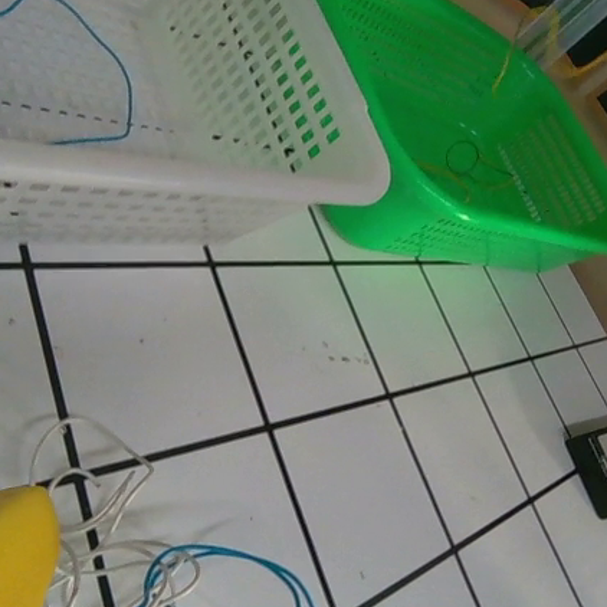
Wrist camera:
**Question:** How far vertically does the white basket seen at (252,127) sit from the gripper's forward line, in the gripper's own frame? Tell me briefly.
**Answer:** 1.9 cm up in the wrist view.

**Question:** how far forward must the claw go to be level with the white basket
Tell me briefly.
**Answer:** 28.1 cm ahead.

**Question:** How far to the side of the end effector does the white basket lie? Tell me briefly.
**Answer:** Something like 4.8 cm to the left.

